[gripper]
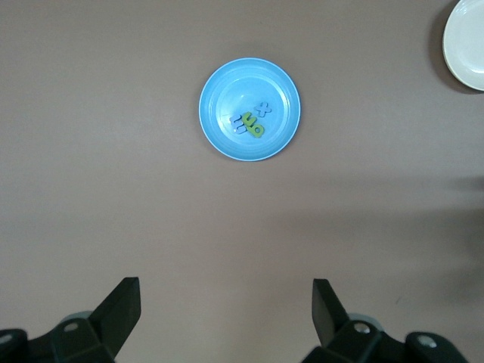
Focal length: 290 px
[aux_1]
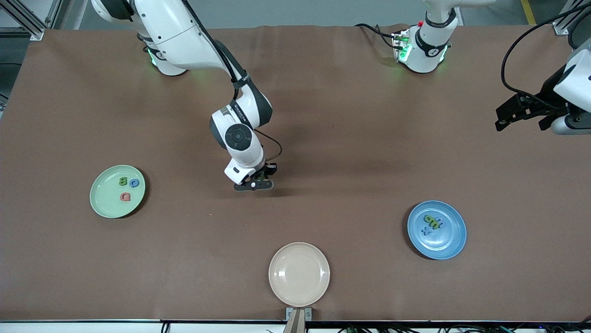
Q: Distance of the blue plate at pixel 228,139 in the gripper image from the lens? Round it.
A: 60 cm.
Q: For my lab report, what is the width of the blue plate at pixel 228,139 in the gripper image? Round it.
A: 20 cm.
